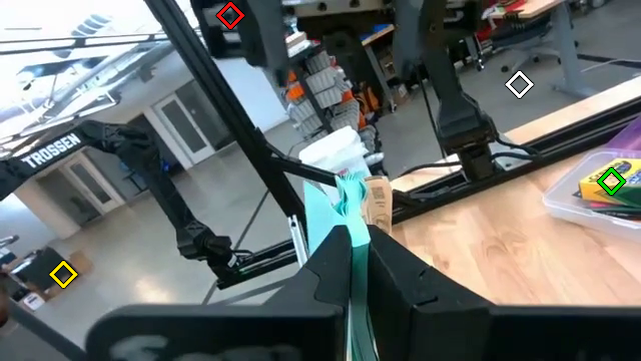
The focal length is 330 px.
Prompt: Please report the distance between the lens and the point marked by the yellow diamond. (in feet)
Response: 13.9 feet.

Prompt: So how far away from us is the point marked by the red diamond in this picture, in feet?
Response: 0.7 feet.

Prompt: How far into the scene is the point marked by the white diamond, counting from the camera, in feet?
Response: 9.7 feet.

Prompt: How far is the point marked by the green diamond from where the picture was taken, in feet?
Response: 1.4 feet.

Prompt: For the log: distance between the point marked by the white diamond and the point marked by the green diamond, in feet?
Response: 10.0 feet.

